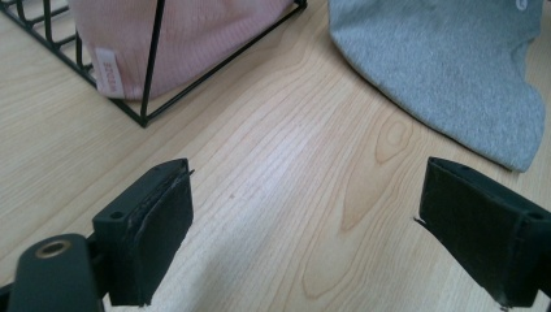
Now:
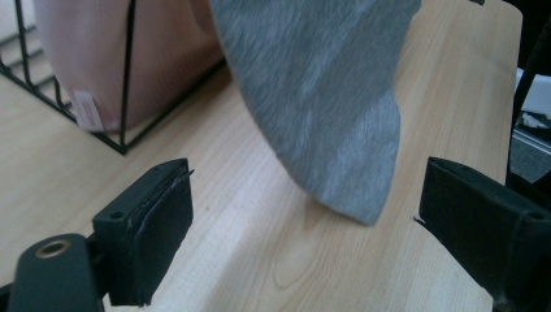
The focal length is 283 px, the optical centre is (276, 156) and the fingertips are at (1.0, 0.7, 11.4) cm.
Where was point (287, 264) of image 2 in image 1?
[320, 270]
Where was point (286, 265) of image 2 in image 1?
[318, 271]
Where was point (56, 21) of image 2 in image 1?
out of view
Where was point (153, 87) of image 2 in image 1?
[183, 56]
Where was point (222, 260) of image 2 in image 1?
[245, 258]
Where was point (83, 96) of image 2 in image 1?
[105, 55]
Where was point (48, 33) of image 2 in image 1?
out of view
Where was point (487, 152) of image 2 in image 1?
out of view
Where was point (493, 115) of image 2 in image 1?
out of view
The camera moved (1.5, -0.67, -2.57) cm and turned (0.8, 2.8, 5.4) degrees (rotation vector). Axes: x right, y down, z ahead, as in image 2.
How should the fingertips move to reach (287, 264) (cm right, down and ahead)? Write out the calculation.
In image 1: (320, 270)
Lens distortion: small
With the camera's turn undone = (320, 270) rotated by (-0.8, -2.8, -5.4) degrees = (317, 270)
Shift in x = 317 - 287 = 30 px
Pixels from centre = 317 - 276 = 41 px
Depth = (focal length × move right - pixels from centre × move ahead) / shift = (283 × 1.5 - 41 × (-2.57)) / 30 = (424.5 - (-105.37)) / 30 = 529.87 / 30 = 17.7 cm
Right of the camera = (x - centre x) × depth / focal length = (287 - 276) × 17.7 / 283 = 0.7 cm
Down from the camera = (y - centre y) × depth / focal length = (264 - 156) × 17.7 / 283 = 6.8 cm
From the fingertips = (right, down, depth) - fingertips = (0.7, 6.8, 17.7) - (1.0, 0.7, 11.4) = (-0.3, 6.1, 6.3) cm
Between the fingers? no
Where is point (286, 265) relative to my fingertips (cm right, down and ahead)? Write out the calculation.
In image 1: (318, 271)
Lens distortion: small
With the camera's turn undone = (318, 271) rotated by (-0.8, -2.8, -5.4) degrees = (315, 271)
Shift in x = 315 - 286 = 29 px
Pixels from centre = 315 - 276 = 39 px
Depth = (focal length × move right - pixels from centre × move ahead) / shift = (283 × 1.5 - 39 × (-2.57)) / 29 = (424.5 - (-100.23)) / 29 = 524.73 / 29 = 18.1 cm
Right of the camera = (x - centre x) × depth / focal length = (286 - 276) × 18.1 / 283 = 0.6 cm
Down from the camera = (y - centre y) × depth / focal length = (265 - 156) × 18.1 / 283 = 7.0 cm
From the fingertips = (right, down, depth) - fingertips = (0.6, 7.0, 18.1) - (1.0, 0.7, 11.4) = (-0.4, 6.3, 6.7) cm
Between the fingers? no
